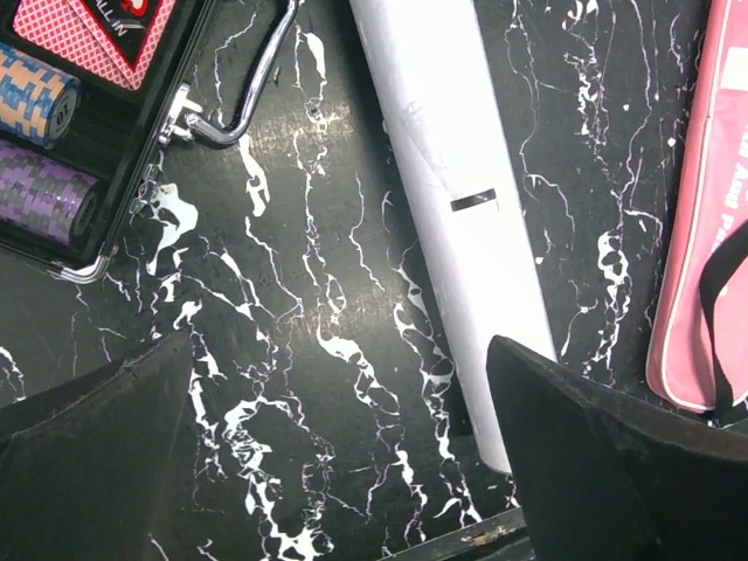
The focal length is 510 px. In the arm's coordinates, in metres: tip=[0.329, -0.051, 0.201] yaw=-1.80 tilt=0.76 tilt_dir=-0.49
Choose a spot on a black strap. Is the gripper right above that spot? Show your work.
Black strap: at (731, 254)
Where the gripper would land: (272, 271)
Error right in the picture ≈ 0.348 m
Error up in the picture ≈ 0.007 m
Picture right, in the arm's axes = (cos(yaw), sin(yaw)) = (cos(-1.80), sin(-1.80)) = (-0.227, -0.974)
Picture up, in the arm's axes = (-sin(yaw), cos(yaw)) = (0.974, -0.227)
Move = error right * picture right + error up * picture up = 0.348 * (-0.227, -0.974) + 0.007 * (0.974, -0.227) = (-0.072, -0.341) m
Target = tip + move = (0.329, -0.051) + (-0.072, -0.341) = (0.257, -0.392) m
Length of the move = sqrt((-0.072)^2 + (-0.341)^2) = 0.349 m
Lined up (within 0.02 m)? 0.349 >= 0.02, so no
